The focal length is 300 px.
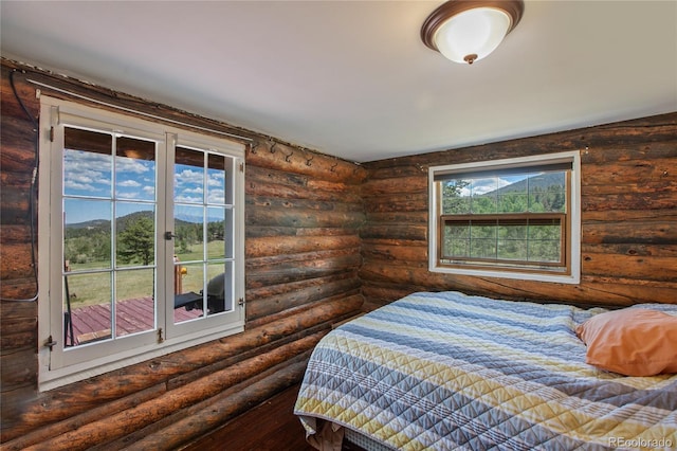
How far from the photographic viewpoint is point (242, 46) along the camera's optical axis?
4.68 feet

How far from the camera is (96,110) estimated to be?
1.78 meters

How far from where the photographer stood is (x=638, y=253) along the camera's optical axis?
2486 mm

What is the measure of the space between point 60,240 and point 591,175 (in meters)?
3.94

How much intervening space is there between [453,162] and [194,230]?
2752mm

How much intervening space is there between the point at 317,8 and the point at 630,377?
86.9 inches

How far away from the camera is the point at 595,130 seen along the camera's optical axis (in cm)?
262

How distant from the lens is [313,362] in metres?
2.04

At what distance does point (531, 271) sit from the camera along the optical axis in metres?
3.00

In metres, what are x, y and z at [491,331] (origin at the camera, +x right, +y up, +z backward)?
(1.09, -0.76, -2.12)

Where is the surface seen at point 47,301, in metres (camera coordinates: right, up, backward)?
(-1.57, -0.41, -1.61)

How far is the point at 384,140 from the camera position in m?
3.04

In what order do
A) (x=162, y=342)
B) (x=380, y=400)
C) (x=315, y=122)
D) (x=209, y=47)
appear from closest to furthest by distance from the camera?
(x=209, y=47)
(x=380, y=400)
(x=162, y=342)
(x=315, y=122)

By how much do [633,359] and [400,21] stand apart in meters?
1.96

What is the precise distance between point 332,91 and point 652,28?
5.07 feet

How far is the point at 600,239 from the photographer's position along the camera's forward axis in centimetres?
262

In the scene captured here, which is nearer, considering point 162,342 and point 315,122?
point 162,342

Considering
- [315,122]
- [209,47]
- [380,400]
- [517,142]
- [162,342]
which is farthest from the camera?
[517,142]

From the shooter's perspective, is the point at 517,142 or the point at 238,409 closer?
the point at 238,409

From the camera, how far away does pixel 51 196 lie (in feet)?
5.34

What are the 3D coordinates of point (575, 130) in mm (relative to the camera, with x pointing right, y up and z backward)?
(2152, 858, -2703)

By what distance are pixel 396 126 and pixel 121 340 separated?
2.57 metres

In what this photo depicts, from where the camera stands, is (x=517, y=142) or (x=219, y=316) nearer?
(x=219, y=316)
